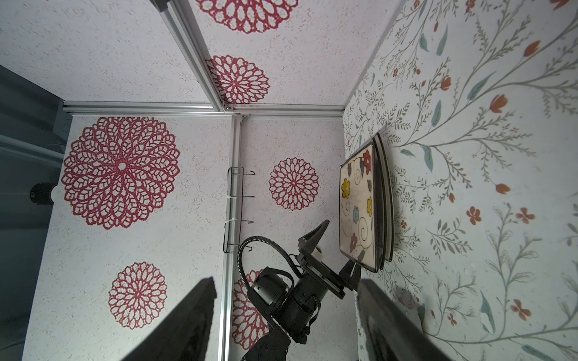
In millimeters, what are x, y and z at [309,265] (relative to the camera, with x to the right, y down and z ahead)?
(44, 163, 391)

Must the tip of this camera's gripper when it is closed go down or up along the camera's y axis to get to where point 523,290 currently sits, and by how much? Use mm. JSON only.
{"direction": "down", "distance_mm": 40}

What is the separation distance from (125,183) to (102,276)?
269 millimetres

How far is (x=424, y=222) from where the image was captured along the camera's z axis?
288 millimetres

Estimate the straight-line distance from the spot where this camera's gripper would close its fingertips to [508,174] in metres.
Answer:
0.22

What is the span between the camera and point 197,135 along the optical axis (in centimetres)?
69.8

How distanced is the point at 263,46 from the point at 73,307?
0.86 m

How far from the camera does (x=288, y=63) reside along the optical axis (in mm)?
526

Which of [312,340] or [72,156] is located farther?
[72,156]

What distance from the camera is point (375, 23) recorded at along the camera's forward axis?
420mm

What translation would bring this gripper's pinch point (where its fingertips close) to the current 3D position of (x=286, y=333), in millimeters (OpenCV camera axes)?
(0, 239, 302)

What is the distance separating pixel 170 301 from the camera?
23.49 inches

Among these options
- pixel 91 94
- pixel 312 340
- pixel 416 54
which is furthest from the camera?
pixel 91 94

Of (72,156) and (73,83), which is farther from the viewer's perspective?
(72,156)

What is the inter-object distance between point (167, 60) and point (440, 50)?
0.57 metres

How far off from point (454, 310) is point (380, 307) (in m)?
0.25

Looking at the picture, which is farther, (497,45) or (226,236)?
(226,236)

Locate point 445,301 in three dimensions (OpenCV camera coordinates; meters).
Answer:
(0.196, 0.145, 0.248)

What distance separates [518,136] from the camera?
0.17 m

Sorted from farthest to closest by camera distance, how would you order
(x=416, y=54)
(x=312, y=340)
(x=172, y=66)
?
1. (x=312, y=340)
2. (x=172, y=66)
3. (x=416, y=54)

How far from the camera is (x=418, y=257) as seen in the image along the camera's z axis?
29.8 centimetres

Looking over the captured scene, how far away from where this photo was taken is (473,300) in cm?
21.3

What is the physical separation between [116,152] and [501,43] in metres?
0.92

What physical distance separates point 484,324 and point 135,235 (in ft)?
2.62

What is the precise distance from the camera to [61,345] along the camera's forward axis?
567 mm

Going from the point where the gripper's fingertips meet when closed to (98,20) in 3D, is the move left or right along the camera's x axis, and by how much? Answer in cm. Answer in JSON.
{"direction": "left", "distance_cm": 38.3}

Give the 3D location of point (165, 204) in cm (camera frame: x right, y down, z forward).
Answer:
(-39.3, 8.6, 65.1)
